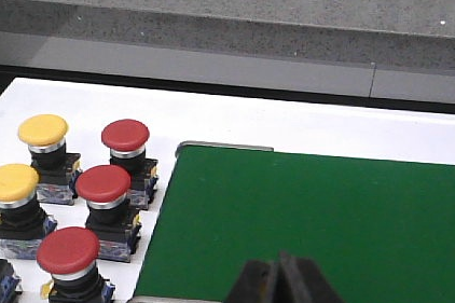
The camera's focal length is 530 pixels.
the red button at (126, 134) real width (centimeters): 3.8
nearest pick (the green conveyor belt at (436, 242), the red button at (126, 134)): green conveyor belt
